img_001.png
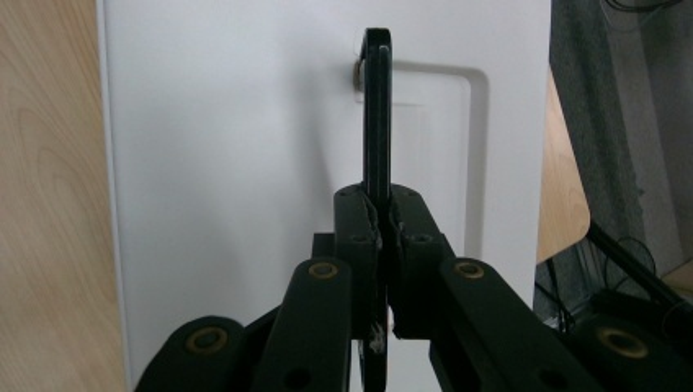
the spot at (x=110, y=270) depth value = 27.1 cm.
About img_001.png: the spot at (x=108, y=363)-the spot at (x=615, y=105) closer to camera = The spot at (x=108, y=363).
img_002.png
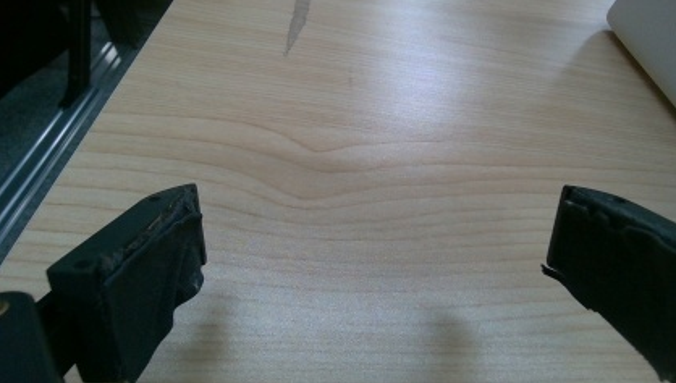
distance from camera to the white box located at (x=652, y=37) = 20.9 cm.
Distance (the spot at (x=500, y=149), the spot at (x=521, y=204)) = 2.9 cm.
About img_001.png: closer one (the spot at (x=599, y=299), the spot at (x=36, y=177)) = The spot at (x=36, y=177).
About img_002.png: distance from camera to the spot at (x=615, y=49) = 23.3 cm.
